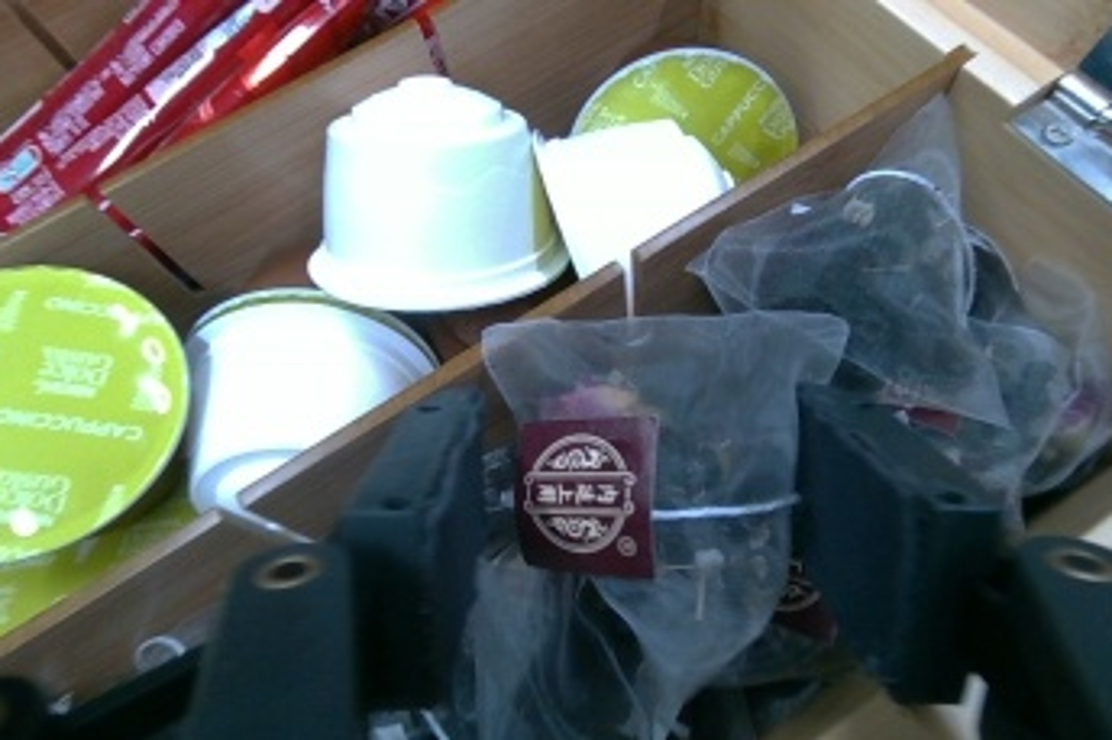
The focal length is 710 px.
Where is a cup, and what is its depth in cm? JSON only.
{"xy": [444, 243], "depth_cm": 12.5}
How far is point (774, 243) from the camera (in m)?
0.111
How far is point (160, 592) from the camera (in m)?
0.103
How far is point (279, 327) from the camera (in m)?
0.128
